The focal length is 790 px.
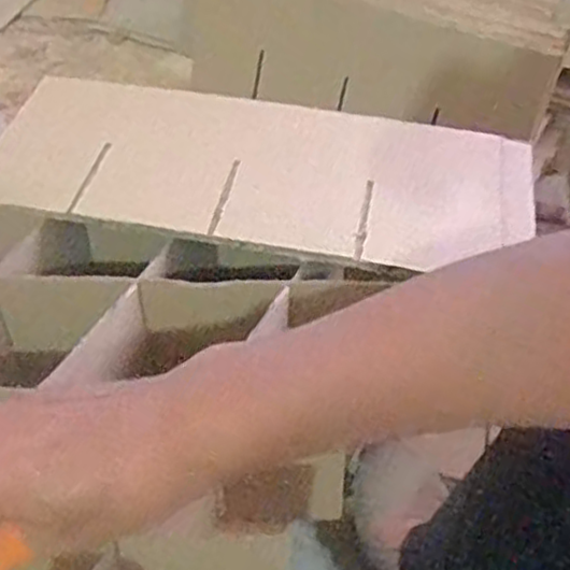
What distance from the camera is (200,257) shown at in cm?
45.4

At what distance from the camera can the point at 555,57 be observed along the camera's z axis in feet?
1.98

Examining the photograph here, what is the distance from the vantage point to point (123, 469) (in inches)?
11.33

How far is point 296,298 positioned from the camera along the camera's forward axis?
0.45 m

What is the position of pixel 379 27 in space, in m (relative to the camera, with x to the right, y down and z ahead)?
(0.077, -0.212, 0.645)

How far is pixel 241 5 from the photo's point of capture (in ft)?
2.30

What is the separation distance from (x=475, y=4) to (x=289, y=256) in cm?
32.3

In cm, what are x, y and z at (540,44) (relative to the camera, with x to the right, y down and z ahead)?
(19.6, -18.5, 60.7)

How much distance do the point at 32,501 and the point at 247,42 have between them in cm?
52.4

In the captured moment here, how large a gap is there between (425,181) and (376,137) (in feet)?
0.16

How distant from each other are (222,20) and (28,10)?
252 millimetres

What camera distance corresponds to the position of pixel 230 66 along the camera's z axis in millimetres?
736

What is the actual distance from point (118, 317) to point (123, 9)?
51.2 centimetres

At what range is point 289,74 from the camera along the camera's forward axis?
71.0cm

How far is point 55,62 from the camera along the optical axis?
78.7cm

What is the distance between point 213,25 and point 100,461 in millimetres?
537

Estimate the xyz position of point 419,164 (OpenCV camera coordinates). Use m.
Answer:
(0.085, -0.076, 0.499)

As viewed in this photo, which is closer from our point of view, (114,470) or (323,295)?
(114,470)

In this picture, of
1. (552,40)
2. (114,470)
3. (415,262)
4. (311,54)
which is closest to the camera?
(114,470)

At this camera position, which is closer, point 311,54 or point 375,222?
point 375,222

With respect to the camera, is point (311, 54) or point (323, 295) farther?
point (311, 54)

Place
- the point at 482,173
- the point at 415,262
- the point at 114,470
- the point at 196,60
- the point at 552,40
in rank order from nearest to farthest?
the point at 114,470 < the point at 415,262 < the point at 482,173 < the point at 552,40 < the point at 196,60

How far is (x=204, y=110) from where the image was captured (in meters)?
0.53
